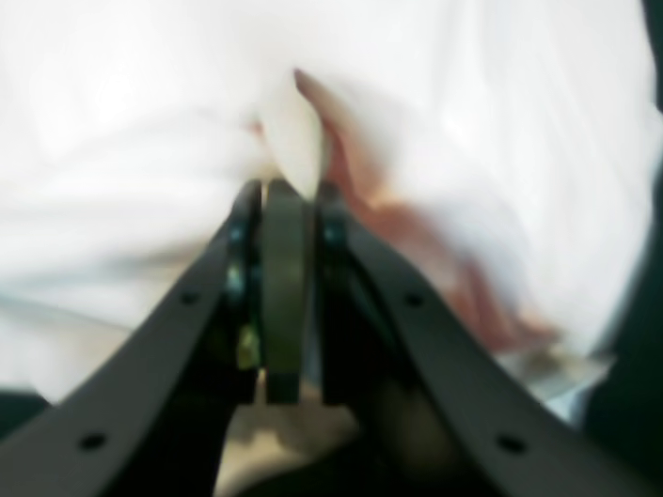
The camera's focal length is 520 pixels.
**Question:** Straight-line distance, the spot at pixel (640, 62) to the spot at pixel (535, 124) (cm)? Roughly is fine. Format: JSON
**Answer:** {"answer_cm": 4}

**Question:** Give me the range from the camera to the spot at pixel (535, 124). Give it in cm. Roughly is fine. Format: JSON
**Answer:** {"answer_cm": 17}

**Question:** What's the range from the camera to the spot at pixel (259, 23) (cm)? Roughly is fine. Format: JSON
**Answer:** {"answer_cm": 15}

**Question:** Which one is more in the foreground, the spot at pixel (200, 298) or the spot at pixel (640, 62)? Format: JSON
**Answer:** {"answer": "spot at pixel (200, 298)"}

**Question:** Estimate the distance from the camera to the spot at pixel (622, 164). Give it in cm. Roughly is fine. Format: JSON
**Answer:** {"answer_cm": 18}

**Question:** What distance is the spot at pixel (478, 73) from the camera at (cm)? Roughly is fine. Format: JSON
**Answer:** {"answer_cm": 16}

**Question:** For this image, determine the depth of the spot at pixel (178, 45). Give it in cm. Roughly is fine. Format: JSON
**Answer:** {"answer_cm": 16}

